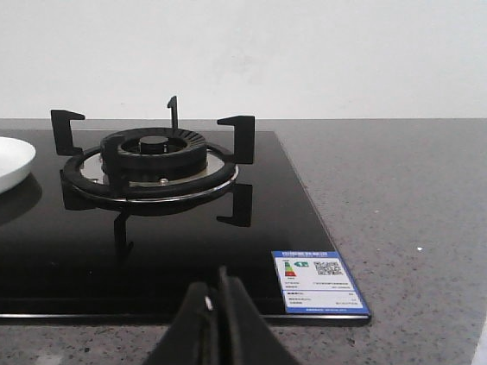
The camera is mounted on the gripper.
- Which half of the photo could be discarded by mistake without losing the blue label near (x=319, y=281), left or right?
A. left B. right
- A
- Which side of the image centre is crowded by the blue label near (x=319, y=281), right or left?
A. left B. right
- B
